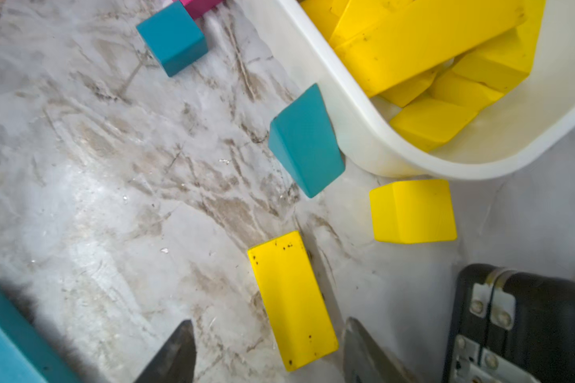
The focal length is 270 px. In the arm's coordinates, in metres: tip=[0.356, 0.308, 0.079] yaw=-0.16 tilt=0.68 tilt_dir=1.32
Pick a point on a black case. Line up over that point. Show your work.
Black case: at (554, 337)
Where the gripper would land: (264, 305)
Gap right in the image ~ 0.109 m
Gap up in the image ~ -0.002 m
Image right, in the arm's axes = (cos(yaw), sin(yaw)) = (cos(-0.16), sin(-0.16)) = (0.987, -0.159)
Image up, in the arm's axes = (-sin(yaw), cos(yaw)) = (0.159, 0.987)
Move = gap right * image right + gap up * image up = 0.109 * (0.987, -0.159) + (-0.002) * (0.159, 0.987) = (0.107, -0.019) m
Goal = tip + move = (0.356, 0.308) + (0.107, -0.019) = (0.463, 0.289) m
Length of the move = sqrt(0.107**2 + (-0.019)**2) = 0.109 m
Lined up already (within 0.02 m)? 0.109 >= 0.02, so no
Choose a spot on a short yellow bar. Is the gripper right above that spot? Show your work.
Short yellow bar: at (291, 299)
Where the gripper would land: (264, 305)
Gap right in the image ~ 0.014 m
Gap up in the image ~ 0.003 m
Image right, in the arm's axes = (cos(yaw), sin(yaw)) = (cos(-0.16), sin(-0.16)) = (0.987, -0.159)
Image up, in the arm's axes = (-sin(yaw), cos(yaw)) = (0.159, 0.987)
Move = gap right * image right + gap up * image up = 0.014 * (0.987, -0.159) + 0.003 * (0.159, 0.987) = (0.014, 0.001) m
Goal = tip + move = (0.356, 0.308) + (0.014, 0.001) = (0.370, 0.309) m
Length of the move = sqrt(0.014**2 + 0.001**2) = 0.014 m
Lined up (within 0.02 m)? 0.014 < 0.02, so yes
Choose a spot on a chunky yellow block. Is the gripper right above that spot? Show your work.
Chunky yellow block: at (412, 210)
Where the gripper would land: (264, 305)
Gap right in the image ~ 0.073 m
Gap up in the image ~ 0.046 m
Image right, in the arm's axes = (cos(yaw), sin(yaw)) = (cos(-0.16), sin(-0.16)) = (0.987, -0.159)
Image up, in the arm's axes = (-sin(yaw), cos(yaw)) = (0.159, 0.987)
Move = gap right * image right + gap up * image up = 0.073 * (0.987, -0.159) + 0.046 * (0.159, 0.987) = (0.079, 0.034) m
Goal = tip + move = (0.356, 0.308) + (0.079, 0.034) = (0.435, 0.342) m
Length of the move = sqrt(0.079**2 + 0.034**2) = 0.086 m
Lined up (within 0.02 m)? 0.086 >= 0.02, so no
